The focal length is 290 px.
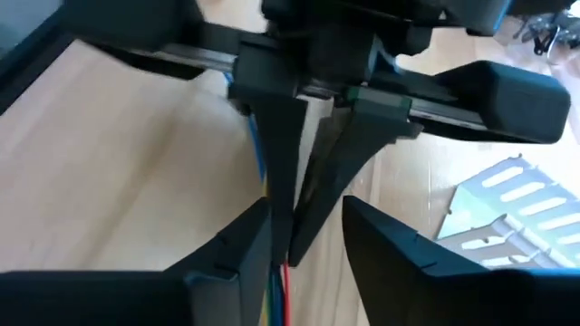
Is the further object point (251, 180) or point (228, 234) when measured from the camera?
point (251, 180)

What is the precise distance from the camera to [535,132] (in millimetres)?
122

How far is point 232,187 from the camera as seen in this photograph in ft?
0.56

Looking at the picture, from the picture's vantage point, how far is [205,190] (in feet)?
0.54

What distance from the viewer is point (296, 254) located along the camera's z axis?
0.463ft

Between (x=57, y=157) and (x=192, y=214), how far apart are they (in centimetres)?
7.7

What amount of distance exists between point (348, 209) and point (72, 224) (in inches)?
5.22

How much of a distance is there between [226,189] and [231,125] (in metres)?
0.04

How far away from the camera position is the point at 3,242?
0.423 ft

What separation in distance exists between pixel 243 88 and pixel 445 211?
0.17m

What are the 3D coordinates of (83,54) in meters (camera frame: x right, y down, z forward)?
(-0.132, -0.069, 0.185)

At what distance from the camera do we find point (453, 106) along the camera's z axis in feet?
0.42

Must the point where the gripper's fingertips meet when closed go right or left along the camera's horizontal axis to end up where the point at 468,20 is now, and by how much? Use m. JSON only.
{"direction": "right", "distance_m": 0.036}

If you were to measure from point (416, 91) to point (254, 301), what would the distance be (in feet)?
0.34

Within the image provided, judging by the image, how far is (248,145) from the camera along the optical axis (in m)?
0.19

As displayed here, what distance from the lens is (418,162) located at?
218mm

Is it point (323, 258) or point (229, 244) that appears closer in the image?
point (229, 244)

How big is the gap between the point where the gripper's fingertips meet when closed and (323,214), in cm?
2.6

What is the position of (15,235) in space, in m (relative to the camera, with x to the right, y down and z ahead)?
(-0.125, 0.034, 0.131)

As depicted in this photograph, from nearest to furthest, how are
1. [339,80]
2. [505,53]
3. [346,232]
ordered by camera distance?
[346,232], [339,80], [505,53]

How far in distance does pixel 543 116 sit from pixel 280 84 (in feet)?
0.37

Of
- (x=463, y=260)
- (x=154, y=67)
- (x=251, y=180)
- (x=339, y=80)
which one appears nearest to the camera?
(x=463, y=260)

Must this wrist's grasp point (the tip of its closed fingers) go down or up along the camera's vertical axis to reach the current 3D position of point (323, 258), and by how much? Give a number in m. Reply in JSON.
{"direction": "down", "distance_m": 0.037}

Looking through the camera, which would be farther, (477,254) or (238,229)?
(477,254)

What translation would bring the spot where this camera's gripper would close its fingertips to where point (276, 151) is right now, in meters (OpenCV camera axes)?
(-0.016, -0.023, 0.018)

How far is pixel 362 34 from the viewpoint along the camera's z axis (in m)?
0.11

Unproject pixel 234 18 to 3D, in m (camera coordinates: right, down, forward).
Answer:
(-0.045, -0.116, 0.236)
